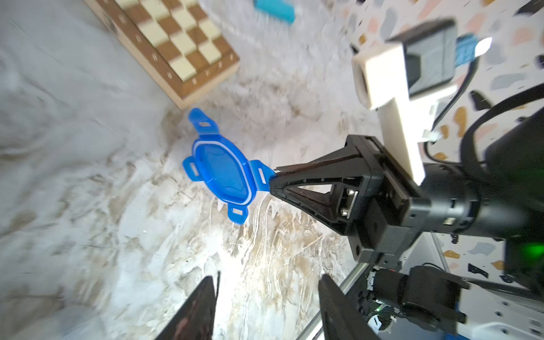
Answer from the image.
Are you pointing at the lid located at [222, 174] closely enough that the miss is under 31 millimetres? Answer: no
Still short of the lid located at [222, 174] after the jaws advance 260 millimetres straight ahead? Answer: no
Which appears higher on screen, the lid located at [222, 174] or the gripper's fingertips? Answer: the lid located at [222, 174]
